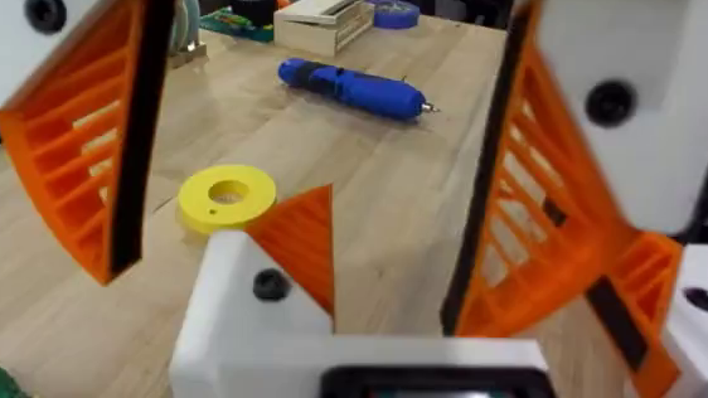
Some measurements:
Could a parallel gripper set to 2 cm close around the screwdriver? No.
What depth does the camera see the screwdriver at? 56.5 cm.
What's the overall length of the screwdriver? 22.2 cm.
